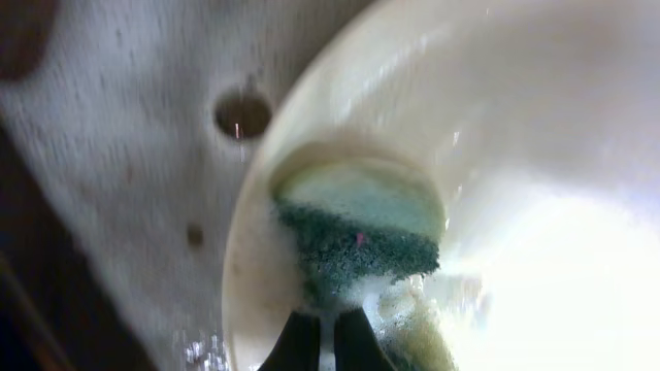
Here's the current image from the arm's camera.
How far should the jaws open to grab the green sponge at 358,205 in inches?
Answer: About 1.6 inches.
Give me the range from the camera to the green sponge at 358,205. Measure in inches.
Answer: About 3.4 inches.
